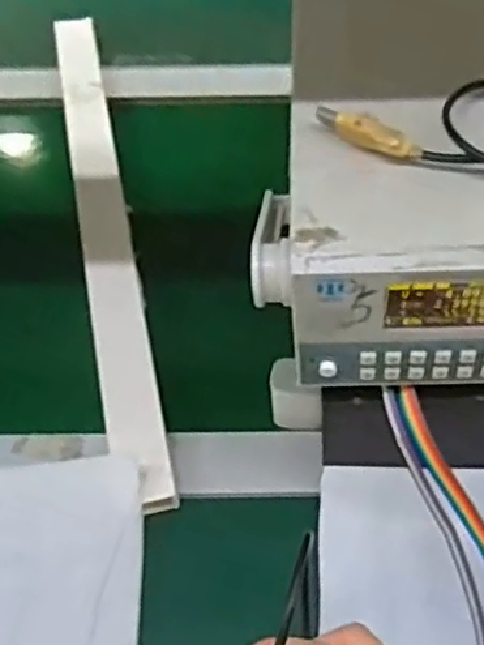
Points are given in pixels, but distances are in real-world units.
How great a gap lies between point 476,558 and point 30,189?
0.971 m

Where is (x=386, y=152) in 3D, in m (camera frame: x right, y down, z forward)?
(0.074, -0.084, 0.400)

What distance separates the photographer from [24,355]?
77.6 cm

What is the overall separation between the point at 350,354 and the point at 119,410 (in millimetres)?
200

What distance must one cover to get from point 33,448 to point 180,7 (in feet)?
3.222

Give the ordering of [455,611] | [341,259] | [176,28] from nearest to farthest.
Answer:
[341,259] → [455,611] → [176,28]

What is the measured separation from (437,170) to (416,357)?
9.5 cm

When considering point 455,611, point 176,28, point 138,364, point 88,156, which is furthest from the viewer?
point 176,28

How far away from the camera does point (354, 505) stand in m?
0.480

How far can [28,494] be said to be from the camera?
1.665 ft

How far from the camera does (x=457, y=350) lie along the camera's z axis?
1.307 feet

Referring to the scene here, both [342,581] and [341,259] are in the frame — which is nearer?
[341,259]

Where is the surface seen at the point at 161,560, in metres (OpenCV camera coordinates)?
(-0.050, 0.149, 0.477)

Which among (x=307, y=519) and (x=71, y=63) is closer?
(x=307, y=519)

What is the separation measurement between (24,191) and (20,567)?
828mm

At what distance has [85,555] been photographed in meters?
0.481

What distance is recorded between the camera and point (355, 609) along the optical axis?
1.502ft

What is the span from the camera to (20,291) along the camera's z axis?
2.514ft

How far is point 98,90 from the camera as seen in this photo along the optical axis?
2.614 feet

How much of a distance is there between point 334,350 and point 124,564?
0.194 meters

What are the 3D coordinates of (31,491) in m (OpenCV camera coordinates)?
(-0.135, 0.110, 0.508)

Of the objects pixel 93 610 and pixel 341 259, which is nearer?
pixel 341 259

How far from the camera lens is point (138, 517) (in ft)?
1.605
